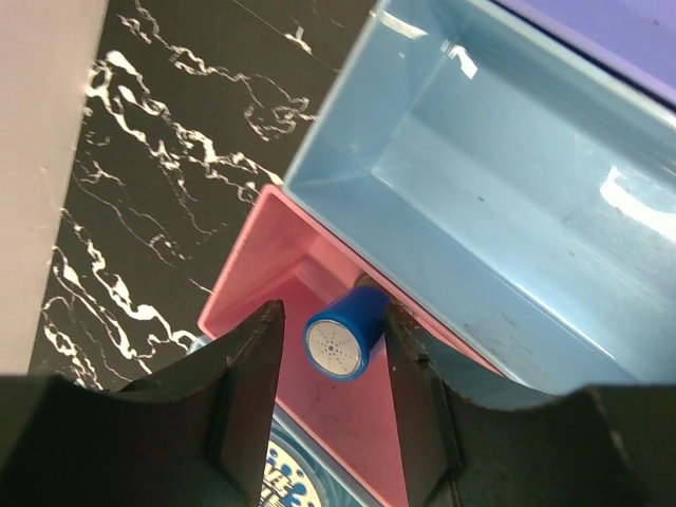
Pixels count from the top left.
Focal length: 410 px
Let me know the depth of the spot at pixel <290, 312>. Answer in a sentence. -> It's roughly 0.20 metres from the lens.
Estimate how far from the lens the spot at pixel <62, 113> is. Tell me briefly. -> 0.27 metres, roughly.
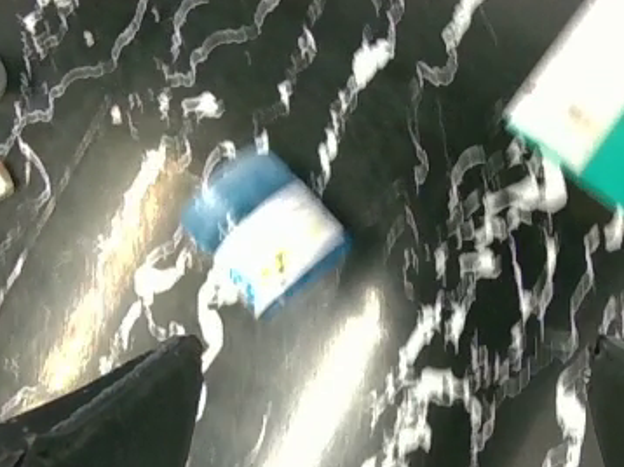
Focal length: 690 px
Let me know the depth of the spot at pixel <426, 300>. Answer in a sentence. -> It's roughly 0.40 metres from the lens.
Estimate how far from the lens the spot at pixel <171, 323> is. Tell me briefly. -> 0.42 metres, roughly.
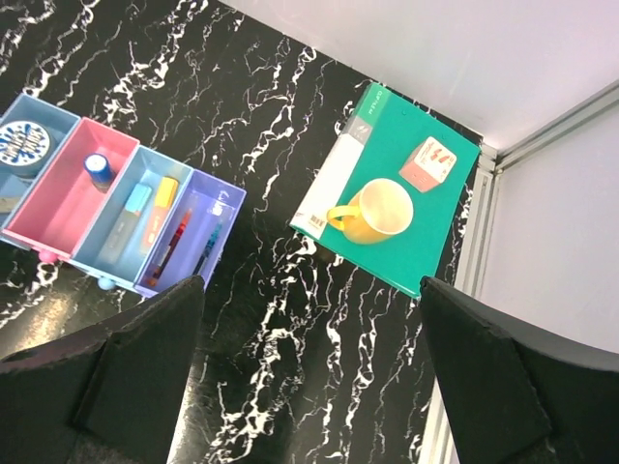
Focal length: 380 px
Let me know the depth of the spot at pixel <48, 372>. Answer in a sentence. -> It's roughly 0.06 metres from the lens.
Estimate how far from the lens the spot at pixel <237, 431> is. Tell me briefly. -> 0.49 metres, roughly.
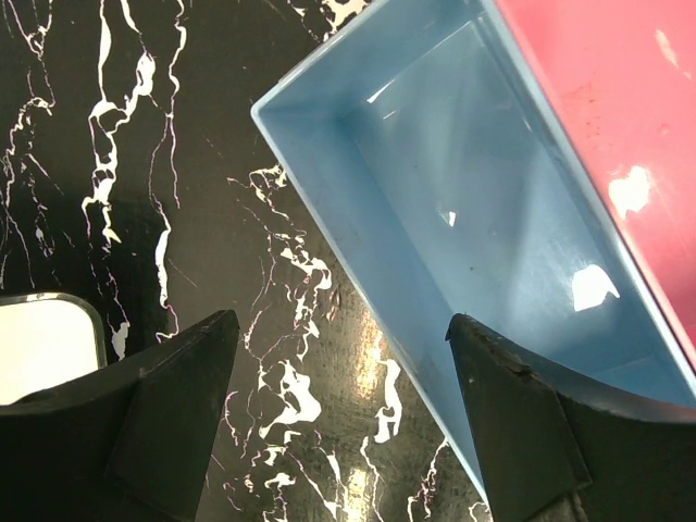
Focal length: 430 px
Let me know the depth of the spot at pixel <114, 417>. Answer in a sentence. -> It's roughly 0.07 metres from the lens.
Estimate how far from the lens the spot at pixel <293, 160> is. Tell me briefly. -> 0.14 metres, roughly.
